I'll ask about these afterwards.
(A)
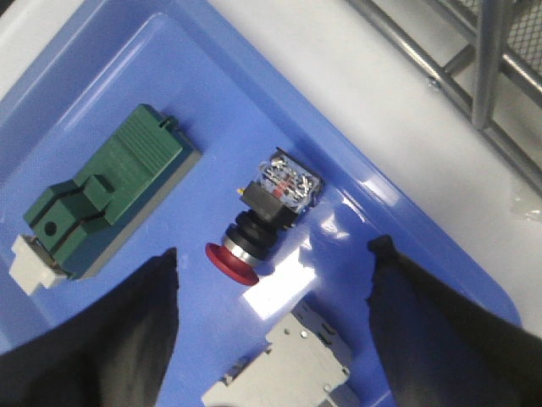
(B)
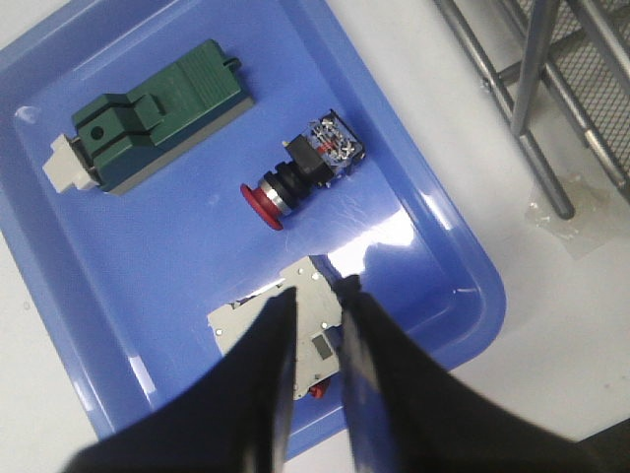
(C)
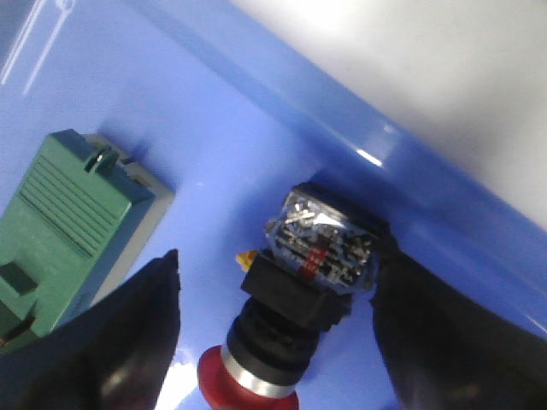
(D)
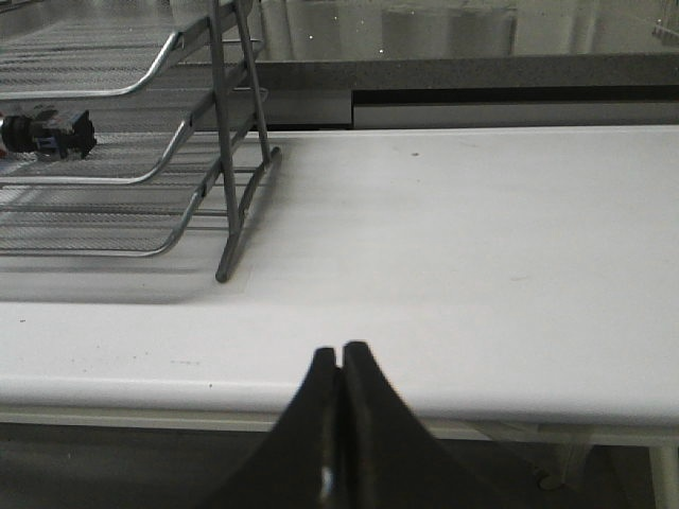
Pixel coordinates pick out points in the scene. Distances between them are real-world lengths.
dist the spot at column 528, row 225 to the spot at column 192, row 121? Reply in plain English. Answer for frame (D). Approximately 31.7 centimetres.
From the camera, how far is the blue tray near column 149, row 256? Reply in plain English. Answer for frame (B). Its depth is about 33.3 centimetres.
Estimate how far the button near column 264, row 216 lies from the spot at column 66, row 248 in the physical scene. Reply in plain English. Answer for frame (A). Straight line: 11.9 centimetres.
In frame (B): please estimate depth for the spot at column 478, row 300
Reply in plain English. That's 27.5 centimetres.
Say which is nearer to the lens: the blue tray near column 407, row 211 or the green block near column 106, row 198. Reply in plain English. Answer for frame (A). The blue tray sits closer.
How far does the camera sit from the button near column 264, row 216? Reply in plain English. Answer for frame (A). The camera is 23.7 centimetres from the button near column 264, row 216.
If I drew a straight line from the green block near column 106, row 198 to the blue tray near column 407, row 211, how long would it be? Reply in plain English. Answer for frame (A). Around 17.7 centimetres, point to point.
